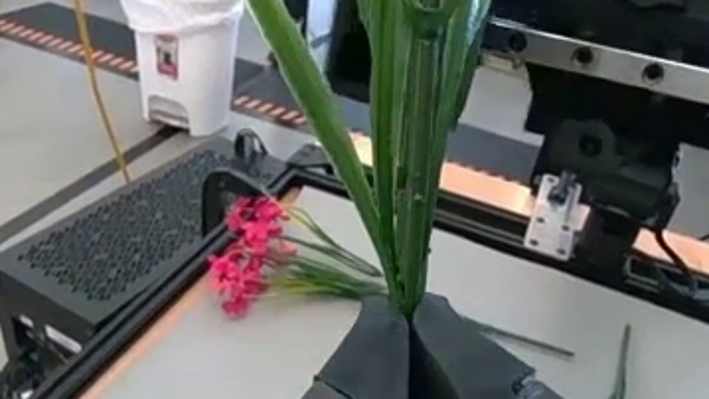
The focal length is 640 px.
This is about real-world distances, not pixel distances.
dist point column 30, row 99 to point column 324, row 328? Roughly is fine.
It's about 268 cm.
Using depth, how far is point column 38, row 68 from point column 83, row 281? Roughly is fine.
Somewhere around 245 cm.
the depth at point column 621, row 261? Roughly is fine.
70 cm.
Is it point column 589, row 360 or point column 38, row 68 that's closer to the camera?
Point column 589, row 360 is closest.
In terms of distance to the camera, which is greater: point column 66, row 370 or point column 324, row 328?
That's point column 324, row 328.
